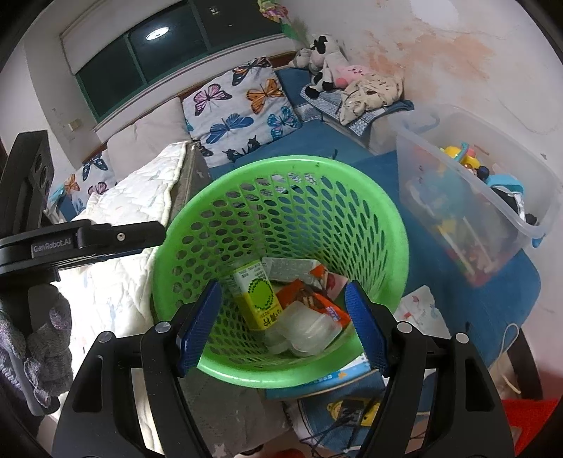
How do point column 429, row 307 and point column 157, row 165 compare, which is closer to the camera?
point column 429, row 307
Can you tell how far point column 454, row 297 is from the camera, in cm?
34.7 cm
please estimate depth for point column 168, row 257
Give it in cm.
23.0 cm
Point column 273, row 121 to point column 125, row 270, how far, in cm?
105.5 cm
Depth of point column 125, row 270 from the viewer, in cm?
24.1 cm
From the camera, how far is point column 273, row 121, in cm?
107.0 cm
How far back from the lens is point column 282, row 224, in cm?
36.7 cm
Please compute the straight-line distance between point column 157, row 165 and point column 454, row 297. Give it in cm.
78.6 cm
